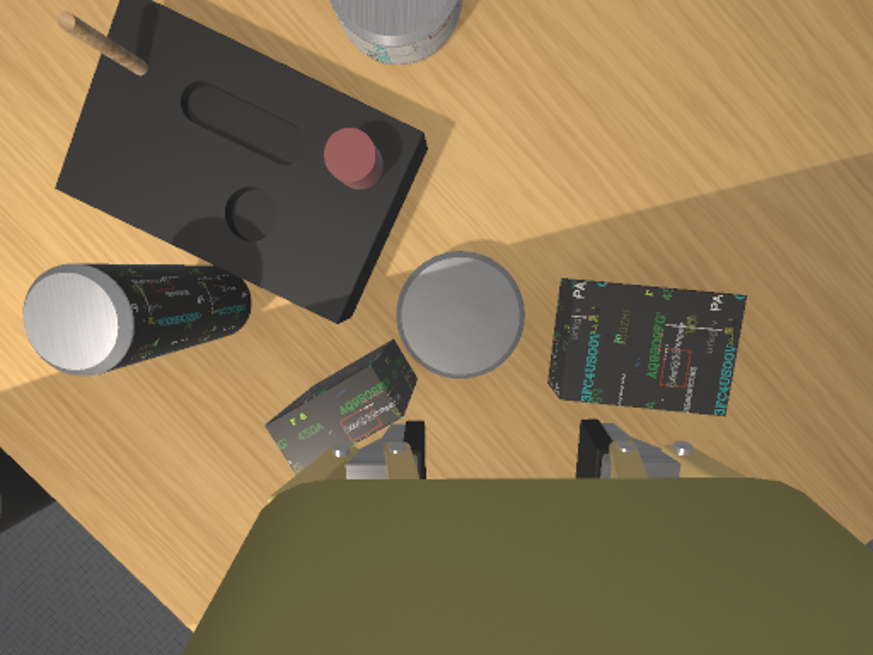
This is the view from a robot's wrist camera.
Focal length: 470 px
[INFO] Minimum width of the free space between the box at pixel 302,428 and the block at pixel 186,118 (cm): 3
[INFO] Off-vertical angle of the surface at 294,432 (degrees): 90
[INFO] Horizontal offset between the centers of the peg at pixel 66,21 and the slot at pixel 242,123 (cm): 7
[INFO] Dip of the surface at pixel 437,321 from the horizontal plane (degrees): 0
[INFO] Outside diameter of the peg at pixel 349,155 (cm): 3
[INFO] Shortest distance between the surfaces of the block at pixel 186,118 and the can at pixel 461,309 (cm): 3
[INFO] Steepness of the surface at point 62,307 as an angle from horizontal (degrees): 0
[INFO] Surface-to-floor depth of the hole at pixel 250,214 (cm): 1
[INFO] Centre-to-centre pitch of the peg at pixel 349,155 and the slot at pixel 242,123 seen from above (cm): 8
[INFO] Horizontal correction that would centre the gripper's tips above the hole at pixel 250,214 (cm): 17
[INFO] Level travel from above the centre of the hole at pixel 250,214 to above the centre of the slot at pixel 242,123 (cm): 6
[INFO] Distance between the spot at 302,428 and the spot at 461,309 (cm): 12
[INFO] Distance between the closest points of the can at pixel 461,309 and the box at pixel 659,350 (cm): 3
